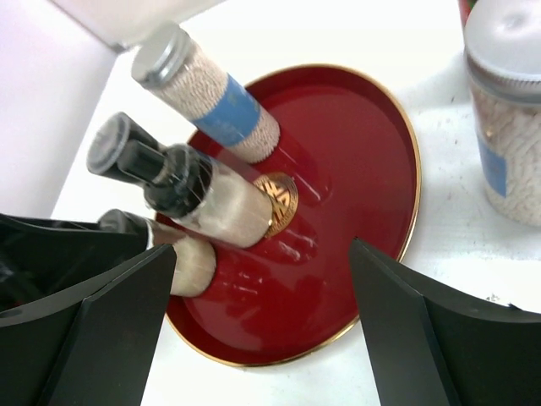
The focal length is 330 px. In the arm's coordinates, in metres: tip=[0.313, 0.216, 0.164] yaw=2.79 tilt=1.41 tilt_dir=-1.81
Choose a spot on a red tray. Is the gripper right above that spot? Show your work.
Red tray: at (267, 310)
Spot straight below the gripper: (370, 304)
Gap right in the image ≈ -0.093 m
Gap up in the image ≈ 0.005 m
Image right, in the arm's axes = (cos(yaw), sin(yaw)) = (cos(2.79), sin(2.79)) = (-0.939, 0.344)
Image up, in the arm's axes = (-sin(yaw), cos(yaw)) = (-0.344, -0.939)
Move = gap right * image right + gap up * image up = -0.093 * (-0.939, 0.344) + 0.005 * (-0.344, -0.939) = (0.086, -0.037) m
New position = tip + move = (0.313, 0.216) + (0.086, -0.037) = (0.399, 0.179) m
Distance to move = sqrt(0.086^2 + (-0.037)^2) = 0.094 m
Lined up (within 0.02 m)? 0.094 >= 0.02, so no
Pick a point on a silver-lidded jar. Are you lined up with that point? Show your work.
Silver-lidded jar: at (172, 67)
Spot straight below the gripper: (370, 304)
Gap right in the image ≈ -0.077 m
Gap up in the image ≈ 0.163 m
Image right, in the arm's axes = (cos(yaw), sin(yaw)) = (cos(2.79), sin(2.79)) = (-0.939, 0.344)
Image up, in the arm's axes = (-sin(yaw), cos(yaw)) = (-0.344, -0.939)
Move = gap right * image right + gap up * image up = -0.077 * (-0.939, 0.344) + 0.163 * (-0.344, -0.939) = (0.016, -0.180) m
New position = tip + move = (0.313, 0.216) + (0.016, -0.180) = (0.329, 0.036) m
Distance to move = sqrt(0.016^2 + (-0.180)^2) = 0.181 m
Lined up (within 0.02 m)? 0.181 >= 0.02, so no
